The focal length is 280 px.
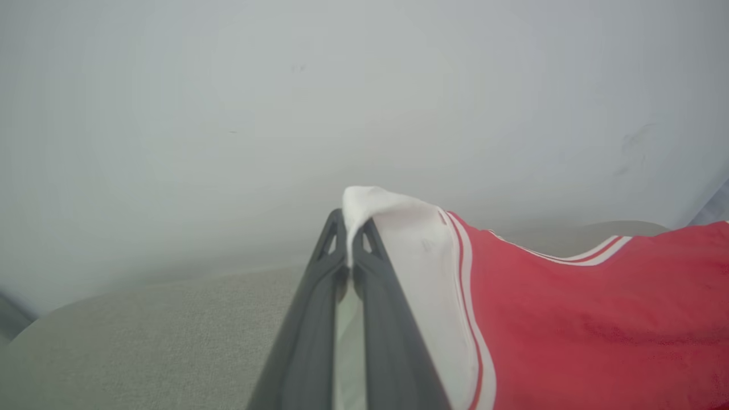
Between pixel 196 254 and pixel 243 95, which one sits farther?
pixel 196 254

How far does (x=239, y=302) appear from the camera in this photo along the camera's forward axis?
1.200ft

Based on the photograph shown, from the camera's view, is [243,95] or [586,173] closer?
[243,95]

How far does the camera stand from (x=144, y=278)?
54.0 centimetres

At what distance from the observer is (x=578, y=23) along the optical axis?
42.4cm

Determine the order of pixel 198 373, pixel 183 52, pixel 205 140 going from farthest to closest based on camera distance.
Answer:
pixel 205 140, pixel 183 52, pixel 198 373

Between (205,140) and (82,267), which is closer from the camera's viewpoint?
(205,140)

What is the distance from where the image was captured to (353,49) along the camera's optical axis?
0.400 meters

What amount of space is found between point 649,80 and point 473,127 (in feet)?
1.192

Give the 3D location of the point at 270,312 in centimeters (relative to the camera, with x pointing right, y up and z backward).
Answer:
(-11.8, -14.9, -35.2)

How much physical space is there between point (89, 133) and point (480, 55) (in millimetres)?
614

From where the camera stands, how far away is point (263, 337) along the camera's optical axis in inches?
12.70

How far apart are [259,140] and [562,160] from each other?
1.966 feet

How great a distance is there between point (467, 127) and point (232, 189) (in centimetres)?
43.4

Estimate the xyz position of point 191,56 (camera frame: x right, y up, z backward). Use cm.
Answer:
(-23.4, 19.1, -37.2)

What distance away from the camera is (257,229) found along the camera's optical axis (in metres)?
0.547

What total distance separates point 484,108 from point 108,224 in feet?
2.327

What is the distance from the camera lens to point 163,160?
44.4 centimetres

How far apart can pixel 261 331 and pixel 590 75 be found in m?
0.663

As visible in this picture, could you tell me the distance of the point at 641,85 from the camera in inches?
19.75

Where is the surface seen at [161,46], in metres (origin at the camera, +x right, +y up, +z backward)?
(-0.269, 0.201, -0.360)

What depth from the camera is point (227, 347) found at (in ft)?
1.025

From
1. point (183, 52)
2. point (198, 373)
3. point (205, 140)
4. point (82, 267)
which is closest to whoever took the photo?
point (198, 373)
